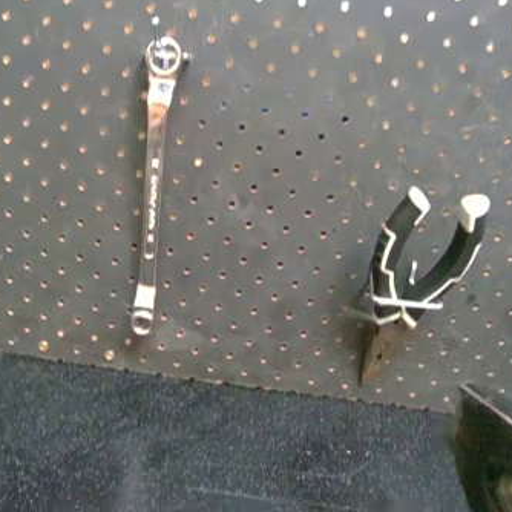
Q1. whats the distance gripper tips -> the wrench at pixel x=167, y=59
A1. 10.2 inches

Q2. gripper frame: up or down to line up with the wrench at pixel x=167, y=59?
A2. Up

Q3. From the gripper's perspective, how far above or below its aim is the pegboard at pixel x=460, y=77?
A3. 1.1 inches up

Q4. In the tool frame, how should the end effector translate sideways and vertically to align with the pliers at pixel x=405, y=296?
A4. 4.8 inches right, 4.2 inches down

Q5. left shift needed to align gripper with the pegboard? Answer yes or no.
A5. No

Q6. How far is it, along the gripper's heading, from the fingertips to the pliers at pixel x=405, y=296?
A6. 8.3 inches

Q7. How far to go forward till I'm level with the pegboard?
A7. 10.0 inches

